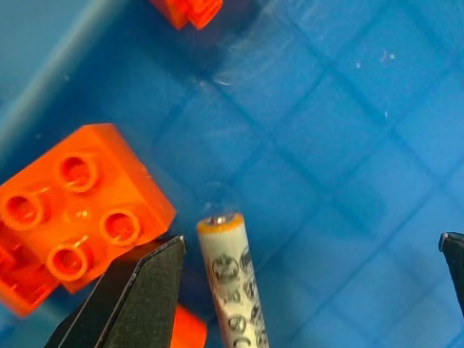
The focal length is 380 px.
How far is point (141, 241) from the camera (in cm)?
9.4
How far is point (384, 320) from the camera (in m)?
0.14
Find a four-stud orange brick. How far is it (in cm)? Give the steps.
Position in the image: (69, 218)
Edge pixels: (20, 171), (93, 279)
Apparent size = √((93 − 20)² + (279 − 171)²) = 130 px
Real size ≈ 3.0 cm
Depth = focal length × real size ÷ apparent size = 380 × 3.0 ÷ 130 = 8.8 cm
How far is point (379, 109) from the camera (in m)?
0.12
